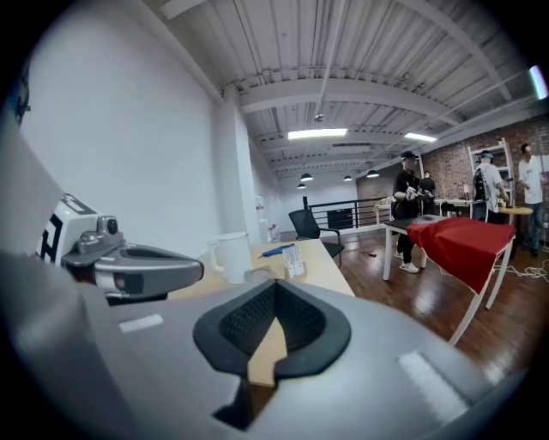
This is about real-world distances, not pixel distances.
Straight-line distance, the point at (203, 206) to the point at (249, 103): 5.3 feet.
The distance of the point at (275, 144) from the point at (202, 117) is about 8.3 feet.
Of the two, the point at (264, 257) and the point at (249, 103), the one nearest the camera is the point at (264, 257).
Checking the point at (275, 144) against the point at (203, 206), the farther from the camera turns out to be the point at (275, 144).
A straight line from the point at (217, 180) to the point at (286, 204) would be 12.3 feet long.
The camera sees the point at (286, 204) at a depth of 16.4 feet.
The depth at the point at (217, 180) is 4.5 feet.
